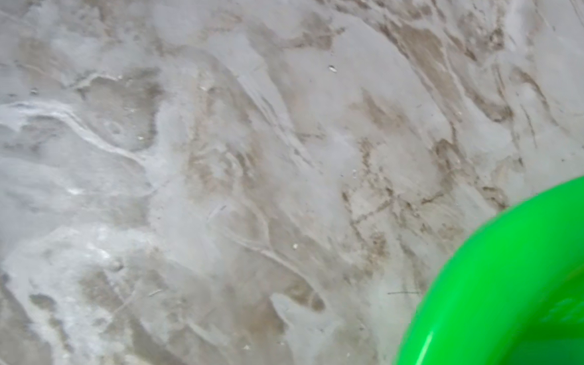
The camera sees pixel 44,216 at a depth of 20.2 cm.
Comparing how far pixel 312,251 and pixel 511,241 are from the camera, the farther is pixel 312,251.
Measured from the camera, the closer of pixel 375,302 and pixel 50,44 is pixel 375,302.
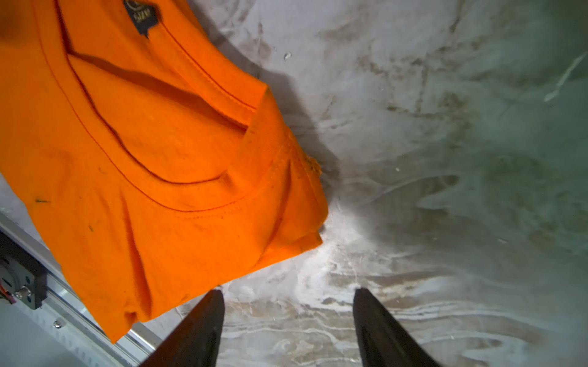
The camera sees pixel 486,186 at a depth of 9.5 cm.
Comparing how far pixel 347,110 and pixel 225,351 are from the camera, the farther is pixel 225,351.
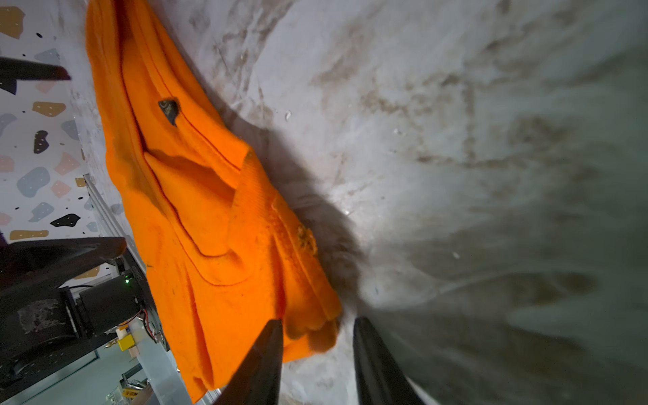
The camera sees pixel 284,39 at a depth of 8.6 cm.
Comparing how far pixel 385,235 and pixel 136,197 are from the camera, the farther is pixel 136,197.
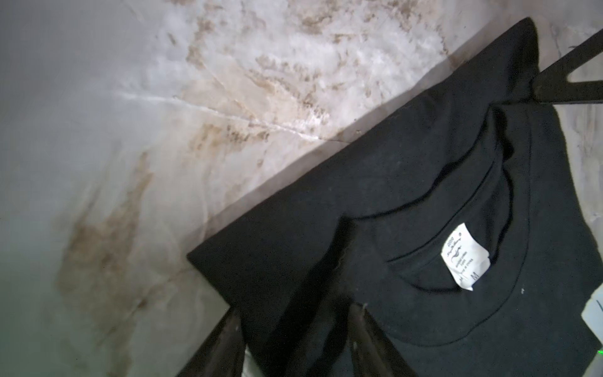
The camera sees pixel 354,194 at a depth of 10.1 cm.
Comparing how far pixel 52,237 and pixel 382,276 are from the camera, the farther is pixel 382,276.
